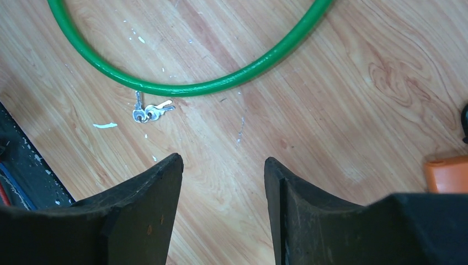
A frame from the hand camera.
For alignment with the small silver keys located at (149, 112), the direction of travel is left.
